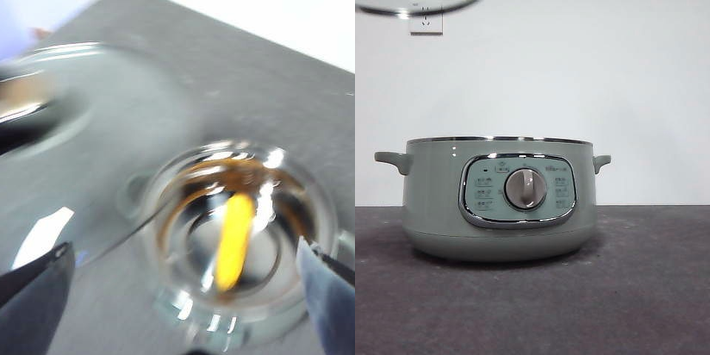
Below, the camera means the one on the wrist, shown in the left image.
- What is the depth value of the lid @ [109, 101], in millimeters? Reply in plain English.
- The camera sees the lid @ [109, 101] at a depth of 769 millimeters.
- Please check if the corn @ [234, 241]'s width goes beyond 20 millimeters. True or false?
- true
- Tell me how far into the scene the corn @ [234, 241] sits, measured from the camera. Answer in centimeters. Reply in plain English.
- The corn @ [234, 241] lies at roughly 49.6 centimeters from the camera.
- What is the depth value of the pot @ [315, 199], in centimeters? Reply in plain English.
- In camera coordinates, the pot @ [315, 199] has a depth of 47.1 centimeters.
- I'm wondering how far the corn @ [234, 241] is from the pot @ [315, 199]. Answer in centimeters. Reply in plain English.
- The pot @ [315, 199] and the corn @ [234, 241] are 11.4 centimeters apart.
